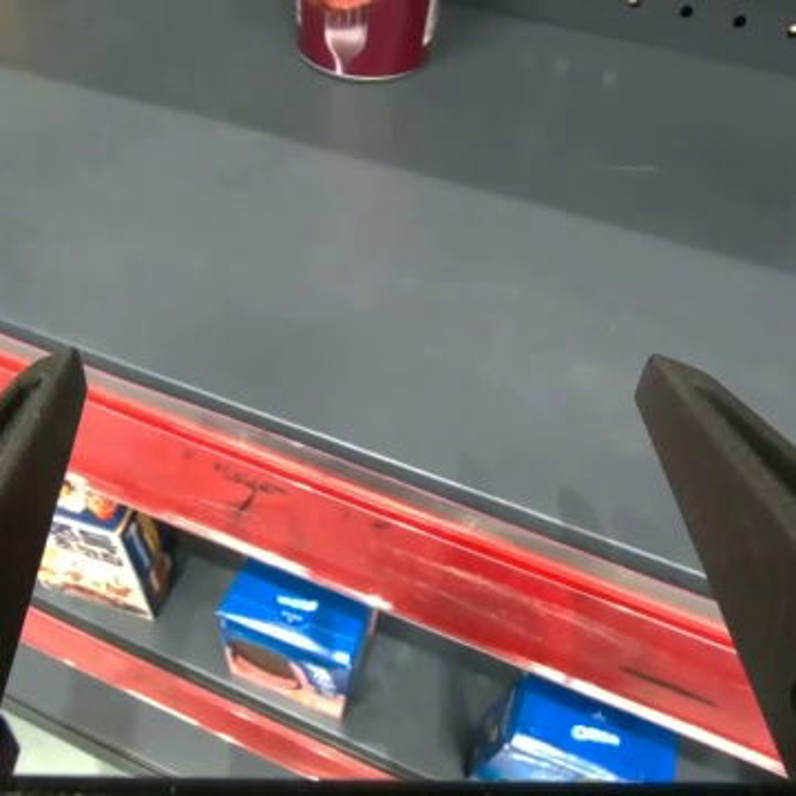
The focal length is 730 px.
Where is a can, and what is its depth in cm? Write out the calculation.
Pixel: (365, 36)
Endpoints: (299, 40), (430, 40)
Size in the image = 430 − 299 = 131 px
Physical size ≈ 6.4 cm
Distance from the camera = focal length × physical size / size in the image = 730 × 6.4 / 131 = 35.7 cm
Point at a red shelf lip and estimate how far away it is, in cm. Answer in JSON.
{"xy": [511, 593], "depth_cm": 23.2}
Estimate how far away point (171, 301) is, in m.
0.27
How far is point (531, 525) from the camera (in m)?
0.22
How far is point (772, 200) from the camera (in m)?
0.32
